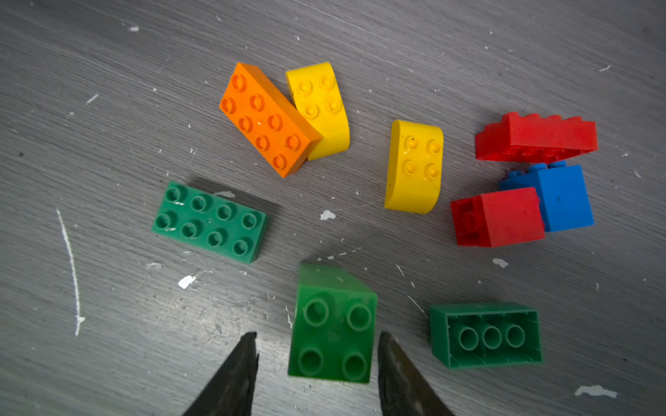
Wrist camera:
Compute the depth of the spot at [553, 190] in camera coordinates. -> 14.9cm or so.
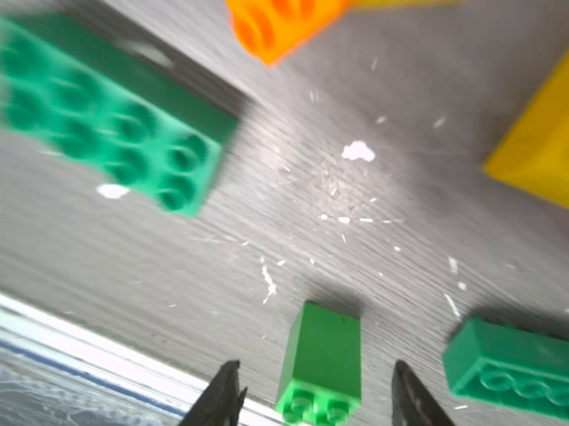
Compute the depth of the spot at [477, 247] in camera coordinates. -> 11.4cm or so.
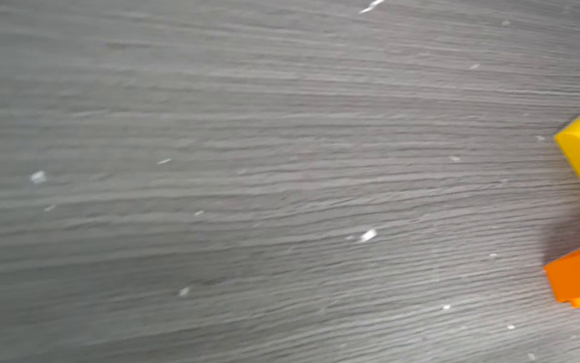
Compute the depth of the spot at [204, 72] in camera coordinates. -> 20.2cm or so.
